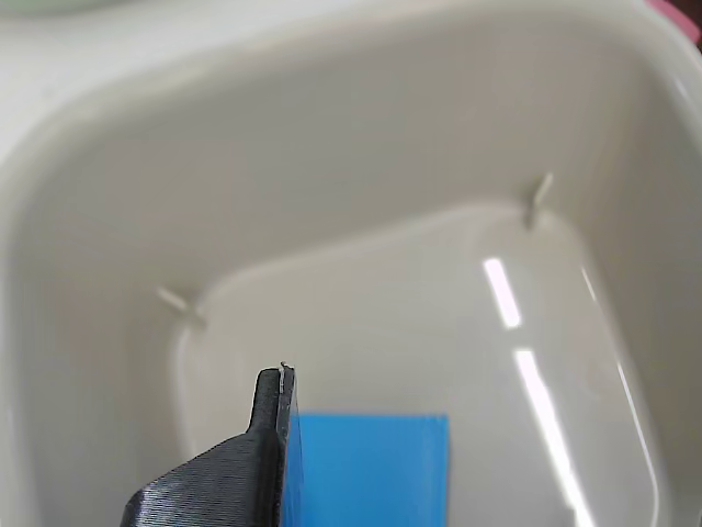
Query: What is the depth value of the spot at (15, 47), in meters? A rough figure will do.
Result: approximately 0.31 meters
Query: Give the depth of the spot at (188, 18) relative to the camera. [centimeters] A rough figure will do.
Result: approximately 30 centimeters
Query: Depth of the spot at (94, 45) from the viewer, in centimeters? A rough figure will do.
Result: approximately 30 centimeters
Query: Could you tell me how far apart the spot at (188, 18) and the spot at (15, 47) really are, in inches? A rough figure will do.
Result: approximately 4 inches
